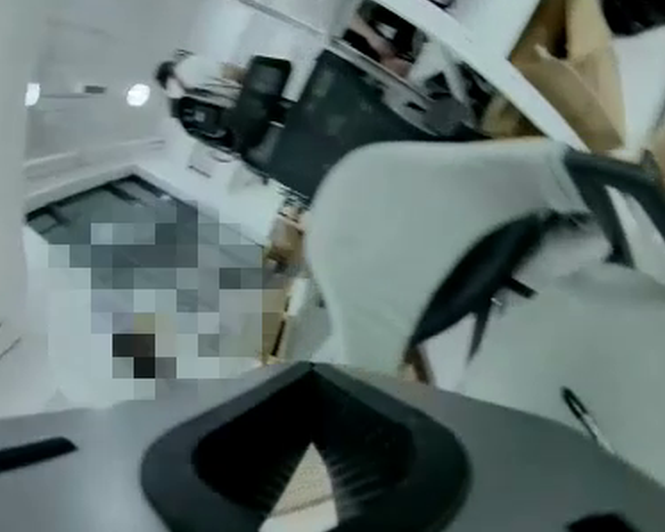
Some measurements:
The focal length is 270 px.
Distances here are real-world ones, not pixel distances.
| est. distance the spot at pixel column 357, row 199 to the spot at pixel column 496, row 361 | 351 millimeters. |
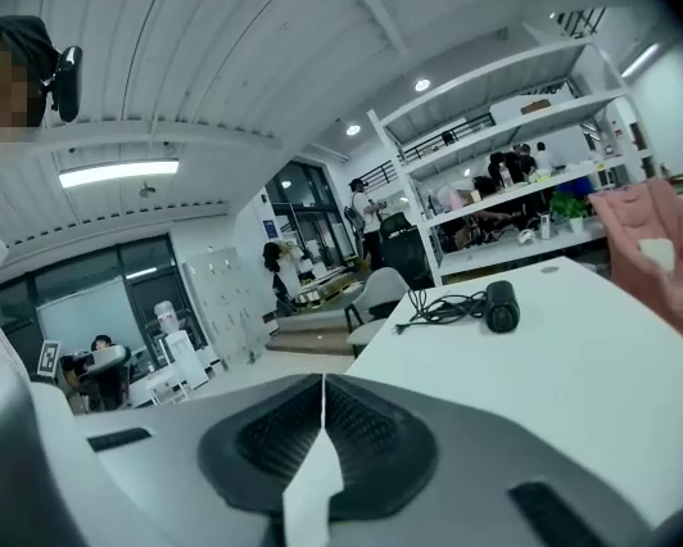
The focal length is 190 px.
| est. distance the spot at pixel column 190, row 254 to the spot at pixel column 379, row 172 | 6678 millimeters. |
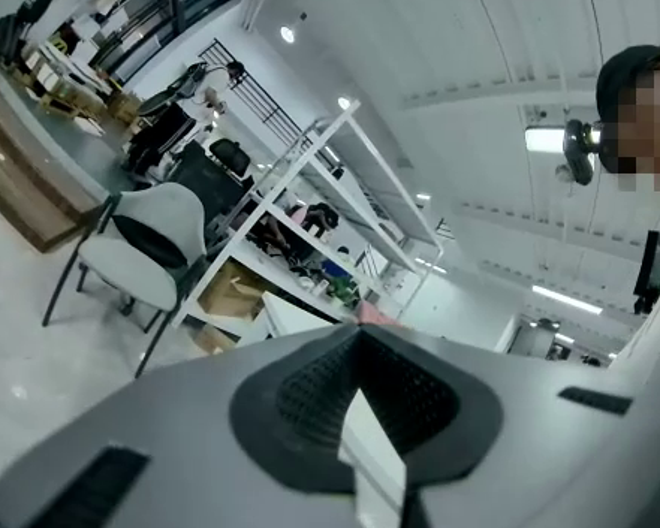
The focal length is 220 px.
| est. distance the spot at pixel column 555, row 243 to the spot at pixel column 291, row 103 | 7283 millimeters. |
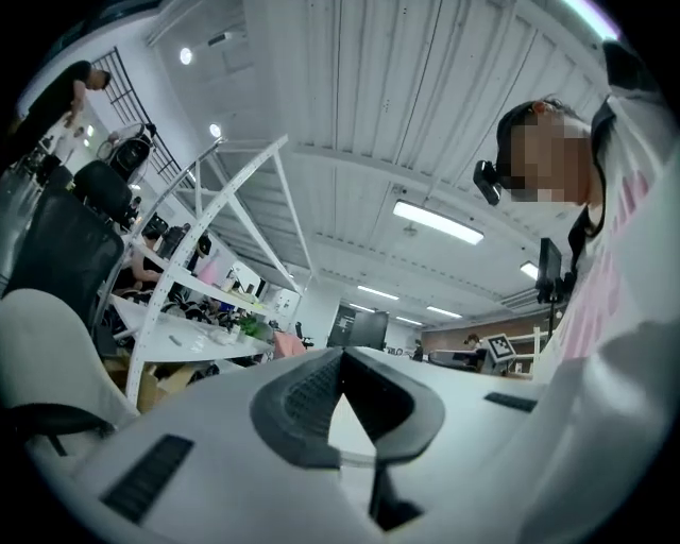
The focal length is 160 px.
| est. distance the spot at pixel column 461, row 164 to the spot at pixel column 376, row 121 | 952 millimeters. |
